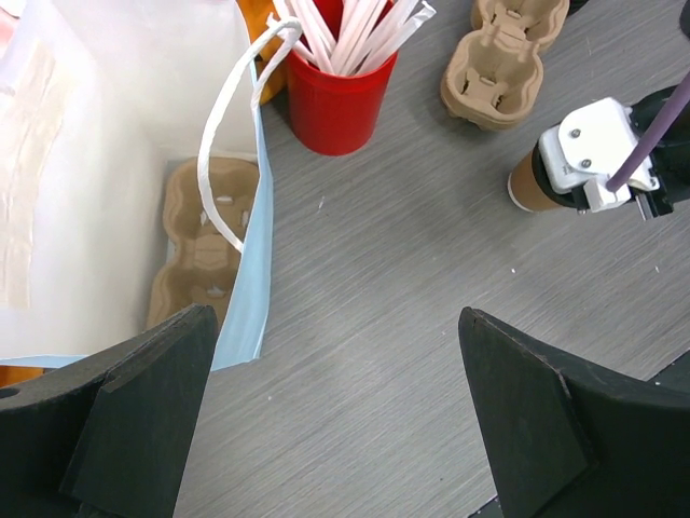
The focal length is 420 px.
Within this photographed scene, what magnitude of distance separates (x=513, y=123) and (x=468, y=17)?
0.637ft

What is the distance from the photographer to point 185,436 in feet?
0.395

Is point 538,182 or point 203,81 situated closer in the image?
point 203,81

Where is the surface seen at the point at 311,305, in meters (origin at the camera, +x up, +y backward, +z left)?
(-0.050, -0.473, 0.039)

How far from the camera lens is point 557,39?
1.869 ft

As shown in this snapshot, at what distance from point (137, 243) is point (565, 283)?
18.70 inches

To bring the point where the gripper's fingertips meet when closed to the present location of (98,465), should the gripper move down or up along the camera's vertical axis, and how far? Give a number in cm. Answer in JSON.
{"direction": "down", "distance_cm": 2.0}

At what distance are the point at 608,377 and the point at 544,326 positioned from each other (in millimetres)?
449

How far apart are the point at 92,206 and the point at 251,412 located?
0.842 feet

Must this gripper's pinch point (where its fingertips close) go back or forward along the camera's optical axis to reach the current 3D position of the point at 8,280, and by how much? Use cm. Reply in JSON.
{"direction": "forward", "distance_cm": 8.8}

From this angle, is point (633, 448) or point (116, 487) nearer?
point (633, 448)

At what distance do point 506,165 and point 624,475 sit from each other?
51.2 centimetres

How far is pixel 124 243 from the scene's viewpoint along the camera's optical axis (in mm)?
375

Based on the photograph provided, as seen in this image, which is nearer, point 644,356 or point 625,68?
point 644,356

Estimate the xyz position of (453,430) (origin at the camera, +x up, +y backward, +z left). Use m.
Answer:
(-0.184, -0.461, -0.117)

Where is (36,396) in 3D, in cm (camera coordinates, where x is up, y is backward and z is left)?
(-2.2, -6.9, 5.1)

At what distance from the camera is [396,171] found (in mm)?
513

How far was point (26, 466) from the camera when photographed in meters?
0.061

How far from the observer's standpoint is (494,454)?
116mm

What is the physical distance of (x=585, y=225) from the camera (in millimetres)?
521

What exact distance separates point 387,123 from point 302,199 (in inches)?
5.68

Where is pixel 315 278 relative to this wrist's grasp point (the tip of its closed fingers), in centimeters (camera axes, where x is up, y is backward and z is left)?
(-0.2, -33.0, 3.1)

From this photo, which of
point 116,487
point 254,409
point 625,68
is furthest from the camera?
point 625,68

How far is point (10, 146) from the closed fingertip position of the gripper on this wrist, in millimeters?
218

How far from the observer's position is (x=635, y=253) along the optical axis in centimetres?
51.9

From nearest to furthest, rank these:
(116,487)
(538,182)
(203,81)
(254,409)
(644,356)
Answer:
(116,487), (203,81), (538,182), (254,409), (644,356)

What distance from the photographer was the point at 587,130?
0.261 meters
